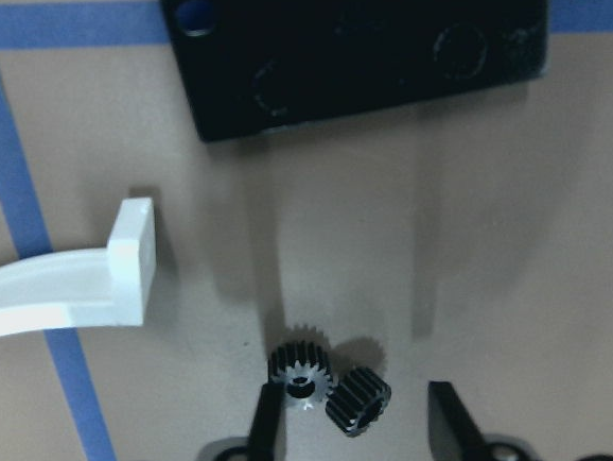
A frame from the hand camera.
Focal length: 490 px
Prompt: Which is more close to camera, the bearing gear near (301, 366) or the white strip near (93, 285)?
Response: The nearer one is the white strip.

